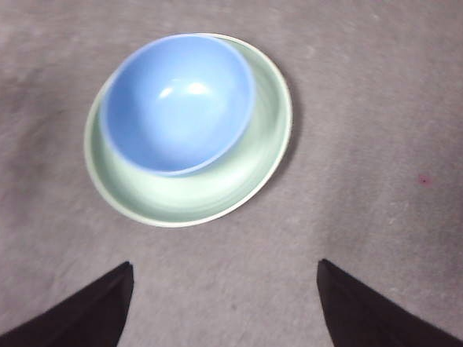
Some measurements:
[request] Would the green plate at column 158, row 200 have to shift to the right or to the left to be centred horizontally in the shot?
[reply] right
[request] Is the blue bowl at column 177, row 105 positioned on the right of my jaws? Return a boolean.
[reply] false
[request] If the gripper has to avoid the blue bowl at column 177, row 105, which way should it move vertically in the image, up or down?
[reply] down
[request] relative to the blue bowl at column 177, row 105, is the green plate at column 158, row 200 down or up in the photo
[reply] down
